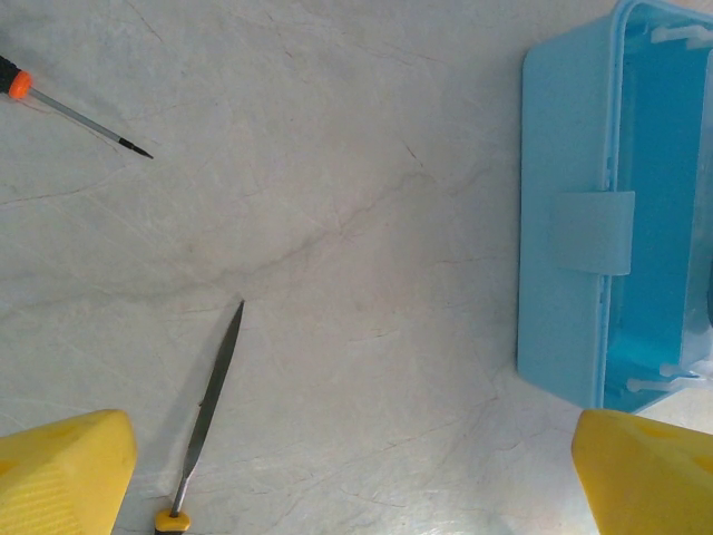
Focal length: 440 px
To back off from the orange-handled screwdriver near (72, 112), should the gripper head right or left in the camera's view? right
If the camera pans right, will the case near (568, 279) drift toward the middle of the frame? yes
